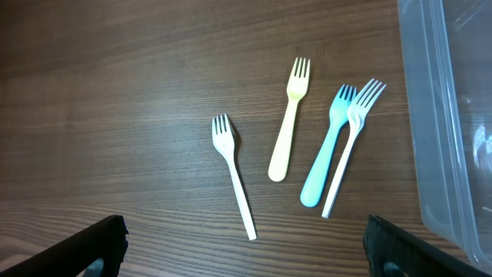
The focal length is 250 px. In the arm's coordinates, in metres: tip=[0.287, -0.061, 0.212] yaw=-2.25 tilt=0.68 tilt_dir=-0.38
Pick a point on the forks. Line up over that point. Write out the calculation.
Forks: pixel (288, 123)
Going straight down, the gripper lands at: (287, 200)
Offset right in the picture ≈ 0.004 m
Offset up in the picture ≈ 0.095 m
Picture right, in the arm's axes = (cos(yaw), sin(yaw)) = (cos(-2.25), sin(-2.25)) = (-0.628, -0.778)
Picture up, in the arm's axes = (-sin(yaw), cos(yaw)) = (0.778, -0.628)
Move = offset right · picture right + offset up · picture up = 0.004 · (-0.628, -0.778) + 0.095 · (0.778, -0.628) = (0.071, -0.063) m
Target = tip + move = (0.287, -0.061) + (0.071, -0.063) = (0.358, -0.124) m
Length of the move = √(0.071² + (-0.063)²) = 0.095 m
Lined up to begin with (within 0.02 m)? 0.095 ≥ 0.02, so no
